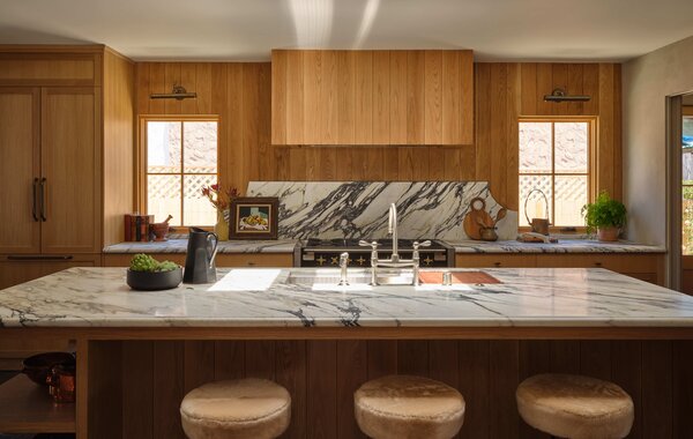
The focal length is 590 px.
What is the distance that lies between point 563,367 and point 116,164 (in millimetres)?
3702

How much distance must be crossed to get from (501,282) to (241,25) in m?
2.48

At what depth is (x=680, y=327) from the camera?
200 centimetres

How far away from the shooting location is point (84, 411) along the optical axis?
2.03m

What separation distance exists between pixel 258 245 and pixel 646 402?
2917 millimetres

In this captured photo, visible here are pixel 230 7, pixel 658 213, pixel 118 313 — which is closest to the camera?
pixel 118 313

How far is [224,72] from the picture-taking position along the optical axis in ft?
16.6

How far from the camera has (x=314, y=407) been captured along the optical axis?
238 centimetres

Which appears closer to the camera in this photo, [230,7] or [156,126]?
[230,7]

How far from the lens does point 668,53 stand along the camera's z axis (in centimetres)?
446

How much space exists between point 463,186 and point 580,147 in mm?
1123

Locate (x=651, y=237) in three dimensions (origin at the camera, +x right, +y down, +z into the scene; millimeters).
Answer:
(2396, 140, 4660)

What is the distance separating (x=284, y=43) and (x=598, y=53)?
250 centimetres

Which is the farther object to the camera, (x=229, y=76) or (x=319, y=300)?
(x=229, y=76)

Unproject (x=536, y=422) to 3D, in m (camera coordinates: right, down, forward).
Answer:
(0.63, 0.67, 1.96)

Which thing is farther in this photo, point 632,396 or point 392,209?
point 392,209

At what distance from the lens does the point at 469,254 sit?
14.3ft

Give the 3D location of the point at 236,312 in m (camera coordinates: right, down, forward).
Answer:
(-0.38, 0.32, 2.05)

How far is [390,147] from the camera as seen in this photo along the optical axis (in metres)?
5.05

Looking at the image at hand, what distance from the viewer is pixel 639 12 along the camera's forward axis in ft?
12.1

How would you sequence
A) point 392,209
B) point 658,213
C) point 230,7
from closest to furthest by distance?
point 392,209 < point 230,7 < point 658,213

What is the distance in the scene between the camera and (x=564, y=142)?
205 inches

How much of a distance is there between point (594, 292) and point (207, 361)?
1604 millimetres
